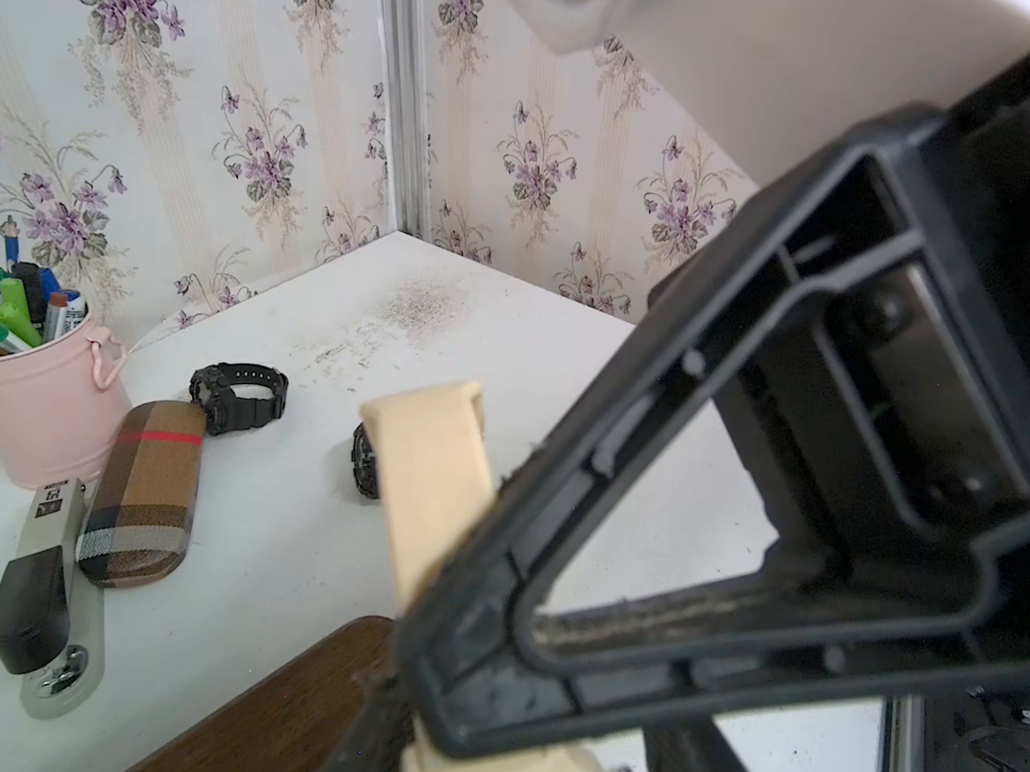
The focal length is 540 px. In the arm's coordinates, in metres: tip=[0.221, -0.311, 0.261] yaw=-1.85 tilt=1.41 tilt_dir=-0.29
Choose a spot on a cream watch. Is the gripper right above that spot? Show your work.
Cream watch: at (432, 492)
Spot straight below the gripper: (536, 689)
Offset right in the image ~ -0.017 m
Offset up in the image ~ 0.001 m
Image right, in the arm's axes = (cos(yaw), sin(yaw)) = (cos(-1.85), sin(-1.85)) = (-0.276, -0.961)
Image up, in the arm's axes = (-sin(yaw), cos(yaw)) = (0.961, -0.276)
Move = offset right * image right + offset up * image up = -0.017 * (-0.276, -0.961) + 0.001 * (0.961, -0.276) = (0.006, 0.016) m
Goal = tip + move = (0.221, -0.311) + (0.006, 0.016) = (0.227, -0.295) m
Length of the move = sqrt(0.006**2 + 0.016**2) = 0.017 m
Lined up (within 0.02 m)? 0.017 < 0.02, so yes
